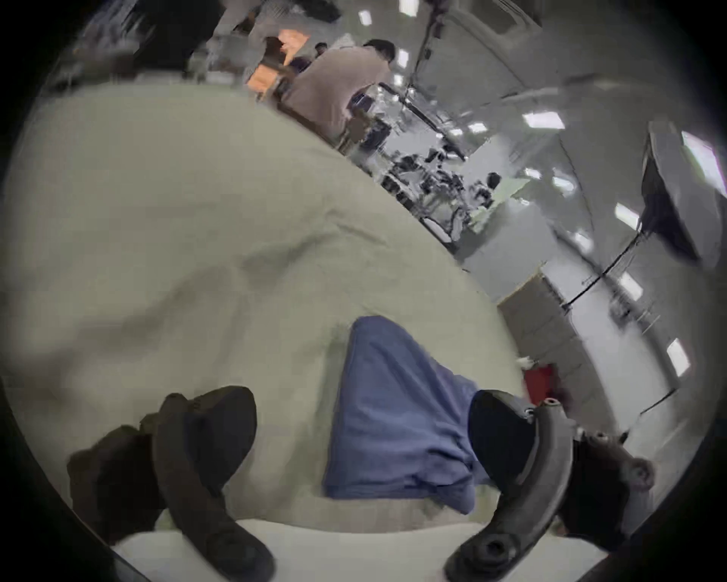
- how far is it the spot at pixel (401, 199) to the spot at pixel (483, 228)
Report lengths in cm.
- approximately 148.9 centimetres
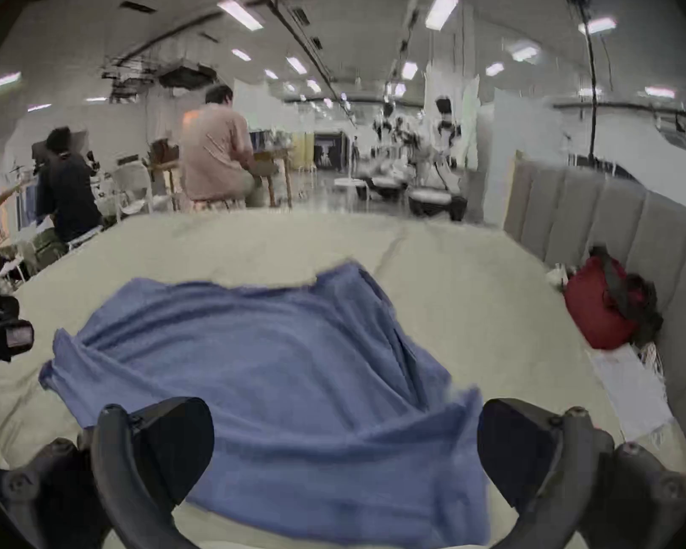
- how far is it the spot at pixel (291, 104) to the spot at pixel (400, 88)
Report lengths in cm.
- approximately 345.9 centimetres
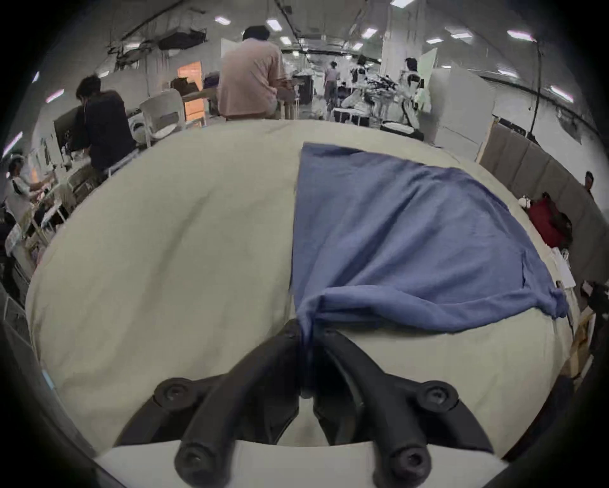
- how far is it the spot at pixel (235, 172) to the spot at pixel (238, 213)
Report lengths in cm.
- approximately 13.9 centimetres
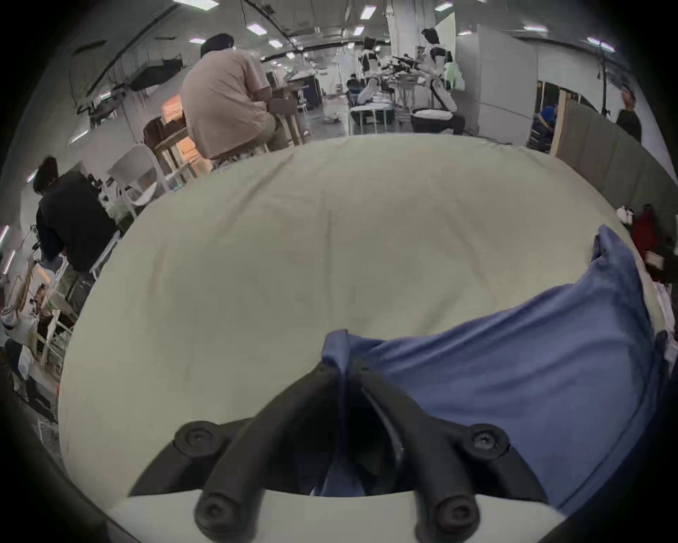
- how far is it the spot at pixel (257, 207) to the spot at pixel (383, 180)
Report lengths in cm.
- approximately 22.5 centimetres
